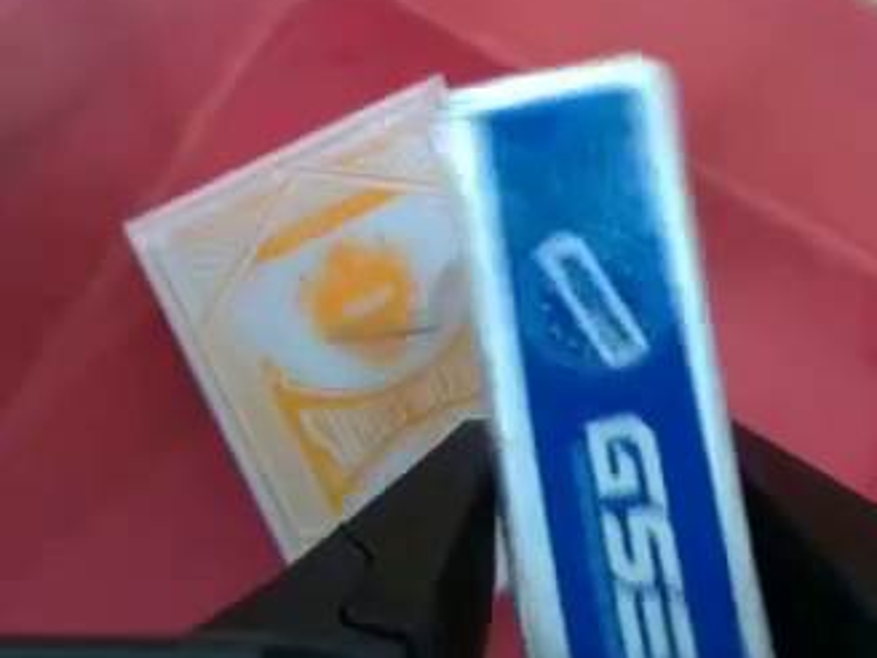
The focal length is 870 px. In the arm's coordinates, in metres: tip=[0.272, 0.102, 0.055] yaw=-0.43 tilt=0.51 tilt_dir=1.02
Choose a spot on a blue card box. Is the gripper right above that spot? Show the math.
Blue card box: pixel (600, 389)
Spot straight below the gripper: (600, 451)
Error right in the picture ≈ -0.006 m
Error up in the picture ≈ 0.006 m
Picture right, in the arm's axes = (cos(yaw), sin(yaw)) = (cos(-0.43), sin(-0.43)) = (0.909, -0.417)
Picture up, in the arm's axes = (-sin(yaw), cos(yaw)) = (0.417, 0.909)
Move = error right * picture right + error up * picture up = -0.006 * (0.909, -0.417) + 0.006 * (0.417, 0.909) = (-0.003, 0.008) m
Goal = tip + move = (0.272, 0.102) + (-0.003, 0.008) = (0.269, 0.110) m
Length of the move = sqrt((-0.003)^2 + 0.008^2) = 0.009 m
Lined up (within 0.02 m)? 0.009 < 0.02, so yes
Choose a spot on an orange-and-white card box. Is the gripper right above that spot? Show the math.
Orange-and-white card box: pixel (327, 333)
Spot straight below the gripper: (600, 451)
Error right in the picture ≈ -0.042 m
Error up in the picture ≈ 0.020 m
Picture right, in the arm's axes = (cos(yaw), sin(yaw)) = (cos(-0.43), sin(-0.43)) = (0.909, -0.417)
Picture up, in the arm's axes = (-sin(yaw), cos(yaw)) = (0.417, 0.909)
Move = error right * picture right + error up * picture up = -0.042 * (0.909, -0.417) + 0.020 * (0.417, 0.909) = (-0.030, 0.036) m
Goal = tip + move = (0.272, 0.102) + (-0.030, 0.036) = (0.242, 0.138) m
Length of the move = sqrt((-0.030)^2 + 0.036^2) = 0.047 m
Lined up (within 0.02 m)? 0.047 >= 0.02, so no
